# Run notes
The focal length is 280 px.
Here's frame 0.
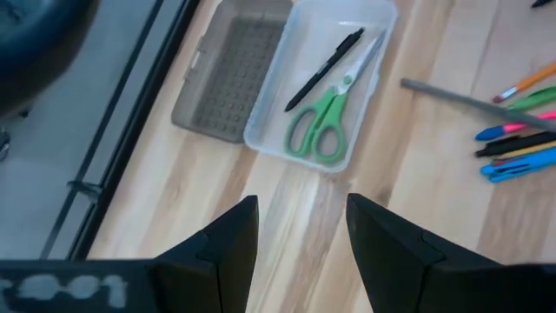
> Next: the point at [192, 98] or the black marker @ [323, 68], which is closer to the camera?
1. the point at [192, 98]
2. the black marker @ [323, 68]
2. the black marker @ [323, 68]
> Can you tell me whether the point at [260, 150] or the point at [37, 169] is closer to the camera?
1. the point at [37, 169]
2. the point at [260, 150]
2. the point at [260, 150]
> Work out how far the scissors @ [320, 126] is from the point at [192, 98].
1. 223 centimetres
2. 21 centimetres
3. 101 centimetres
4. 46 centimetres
2. 21 centimetres
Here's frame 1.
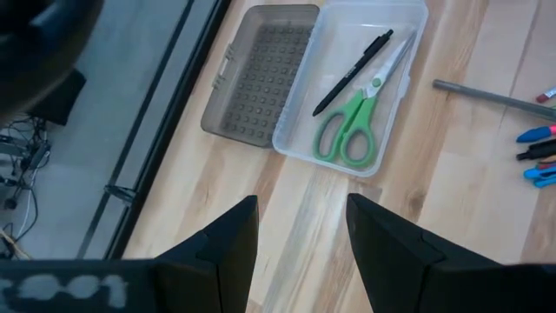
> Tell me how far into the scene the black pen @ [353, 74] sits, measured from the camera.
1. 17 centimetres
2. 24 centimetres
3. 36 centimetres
3. 36 centimetres
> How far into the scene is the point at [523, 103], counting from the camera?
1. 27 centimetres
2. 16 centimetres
1. 27 centimetres
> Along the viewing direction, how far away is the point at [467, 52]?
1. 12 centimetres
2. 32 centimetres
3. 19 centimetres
2. 32 centimetres
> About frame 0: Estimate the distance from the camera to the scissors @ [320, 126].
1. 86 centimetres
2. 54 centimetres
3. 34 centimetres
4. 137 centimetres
3. 34 centimetres
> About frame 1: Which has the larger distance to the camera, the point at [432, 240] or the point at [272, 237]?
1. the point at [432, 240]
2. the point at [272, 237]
2. the point at [272, 237]
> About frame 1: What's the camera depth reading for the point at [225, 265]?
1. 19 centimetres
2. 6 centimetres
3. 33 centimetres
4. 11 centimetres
2. 6 centimetres
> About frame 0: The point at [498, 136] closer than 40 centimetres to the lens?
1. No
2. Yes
2. Yes
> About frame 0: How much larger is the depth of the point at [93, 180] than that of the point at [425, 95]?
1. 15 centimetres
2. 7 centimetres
1. 15 centimetres
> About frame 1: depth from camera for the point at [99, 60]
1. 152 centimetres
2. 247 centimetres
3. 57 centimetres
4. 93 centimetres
2. 247 centimetres
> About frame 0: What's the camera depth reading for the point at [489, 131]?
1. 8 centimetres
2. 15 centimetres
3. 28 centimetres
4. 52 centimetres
3. 28 centimetres
